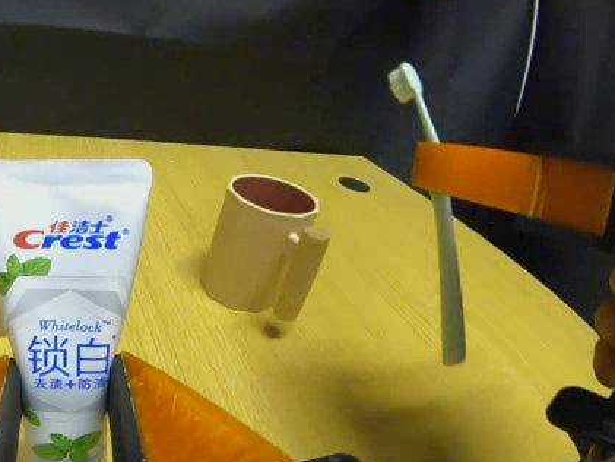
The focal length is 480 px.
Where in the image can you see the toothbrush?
(440, 222)

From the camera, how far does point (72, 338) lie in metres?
0.112

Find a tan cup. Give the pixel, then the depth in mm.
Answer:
(260, 240), 335 mm

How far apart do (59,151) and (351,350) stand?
1.450ft

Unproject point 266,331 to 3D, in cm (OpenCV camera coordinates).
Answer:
(-2.7, 8.6, 35.8)

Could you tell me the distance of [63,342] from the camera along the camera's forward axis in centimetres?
11.1

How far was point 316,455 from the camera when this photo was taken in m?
0.266

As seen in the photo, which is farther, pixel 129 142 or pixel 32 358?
pixel 129 142

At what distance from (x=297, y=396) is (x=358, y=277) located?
199 millimetres

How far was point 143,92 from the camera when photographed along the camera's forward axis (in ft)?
1.982

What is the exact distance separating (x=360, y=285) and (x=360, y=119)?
0.462m

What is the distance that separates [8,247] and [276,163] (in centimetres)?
64.5

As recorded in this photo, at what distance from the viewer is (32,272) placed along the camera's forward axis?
0.100 metres

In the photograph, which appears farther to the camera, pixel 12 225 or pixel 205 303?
pixel 205 303

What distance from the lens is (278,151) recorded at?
0.782m

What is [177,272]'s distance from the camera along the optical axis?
1.257 ft

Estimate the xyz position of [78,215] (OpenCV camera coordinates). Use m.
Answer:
(-0.054, -0.004, 0.102)

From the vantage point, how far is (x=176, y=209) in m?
0.481

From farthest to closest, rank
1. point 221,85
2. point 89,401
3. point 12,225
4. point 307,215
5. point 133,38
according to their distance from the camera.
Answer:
point 221,85 → point 133,38 → point 307,215 → point 89,401 → point 12,225

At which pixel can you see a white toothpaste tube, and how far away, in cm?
(66, 281), 10.5 cm
